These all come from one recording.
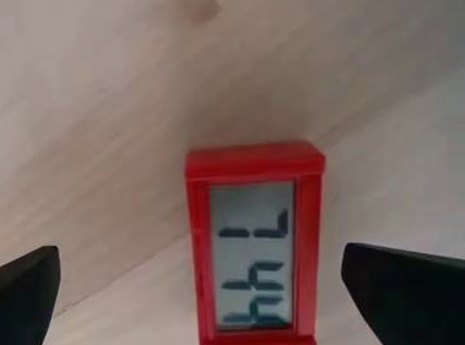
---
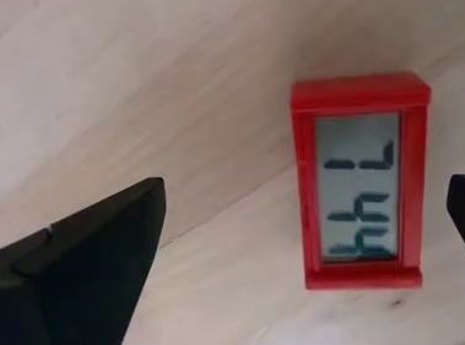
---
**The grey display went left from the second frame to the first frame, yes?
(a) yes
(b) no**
a

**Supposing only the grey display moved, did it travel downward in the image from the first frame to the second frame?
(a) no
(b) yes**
a

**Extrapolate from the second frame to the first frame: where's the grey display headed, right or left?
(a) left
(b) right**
a

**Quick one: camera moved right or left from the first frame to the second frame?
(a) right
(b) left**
b

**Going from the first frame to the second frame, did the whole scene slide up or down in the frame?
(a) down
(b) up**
b

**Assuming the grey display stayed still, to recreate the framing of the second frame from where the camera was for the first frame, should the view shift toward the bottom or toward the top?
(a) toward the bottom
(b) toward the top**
a

